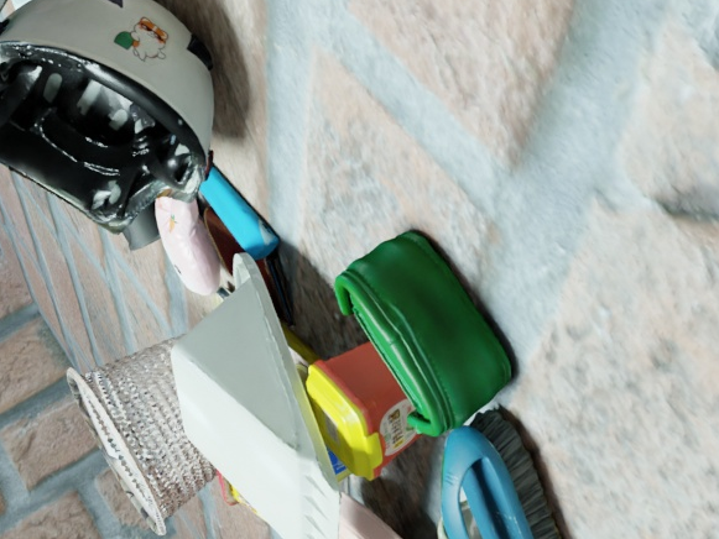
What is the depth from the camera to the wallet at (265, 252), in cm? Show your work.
Edge pixels: (235, 196), (293, 325)
Actual size across the view ≈ 14.2 cm
Size in pixels = √((293 - 235)² + (325 - 196)²) = 141 px
Focal length ≈ 1140 px
Distance = focal length × actual size / size in pixels = 1140 × 14.2 / 141 = 114.8 cm
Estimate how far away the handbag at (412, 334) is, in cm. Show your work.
Edge pixels: (375, 247), (476, 412)
Actual size across the view ≈ 13.4 cm
Size in pixels = √((476 - 375)² + (412 - 247)²) = 193 px
Distance = focal length × actual size / size in pixels = 1140 × 13.4 / 193 = 79.2 cm
